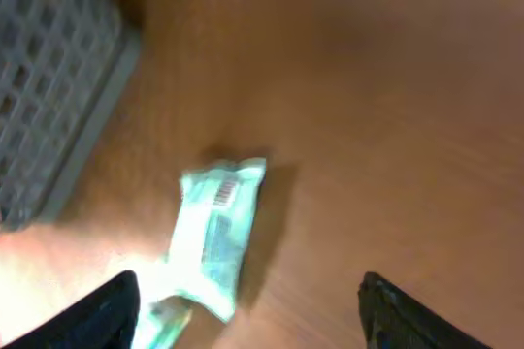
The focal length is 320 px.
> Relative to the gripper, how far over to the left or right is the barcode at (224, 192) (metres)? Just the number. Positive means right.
-0.020
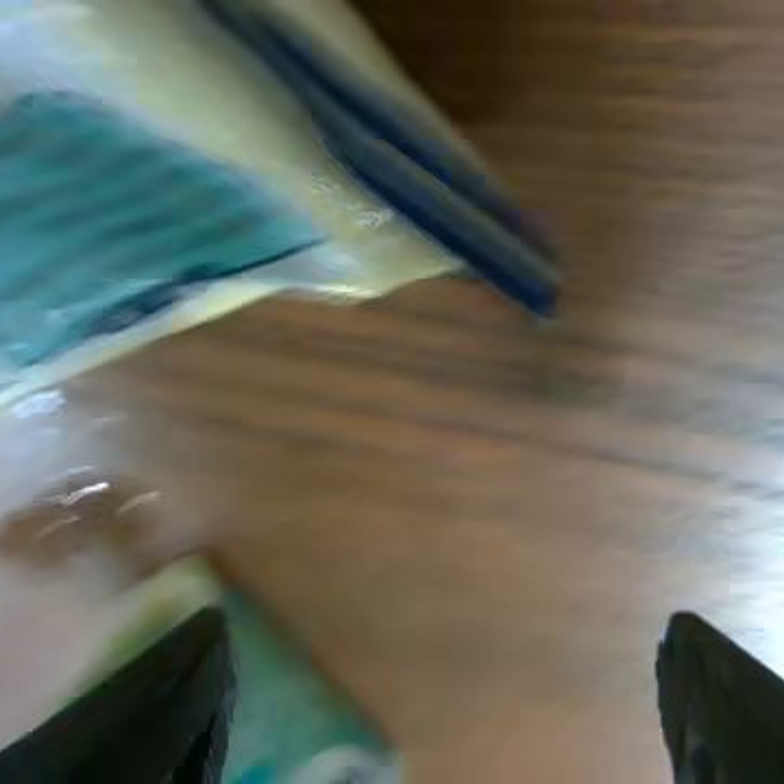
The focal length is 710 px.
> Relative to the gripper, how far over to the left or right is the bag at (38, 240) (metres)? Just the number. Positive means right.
-0.053
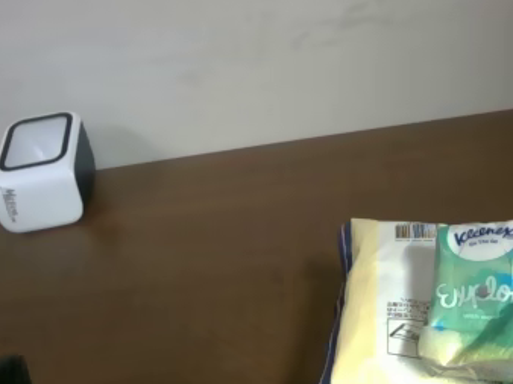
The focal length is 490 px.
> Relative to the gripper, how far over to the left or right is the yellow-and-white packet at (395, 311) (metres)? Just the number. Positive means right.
0.064
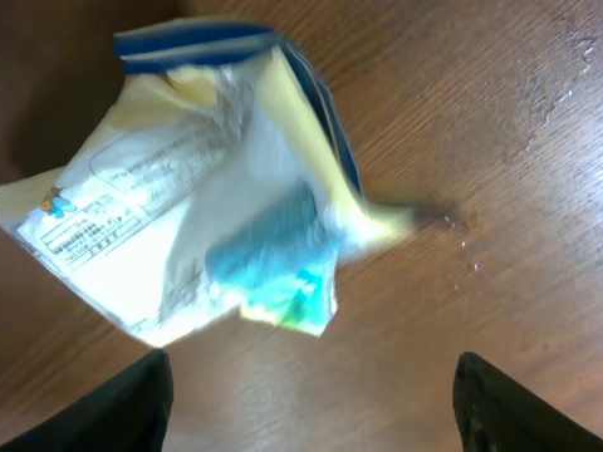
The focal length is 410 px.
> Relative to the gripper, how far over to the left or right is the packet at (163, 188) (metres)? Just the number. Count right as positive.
-0.060
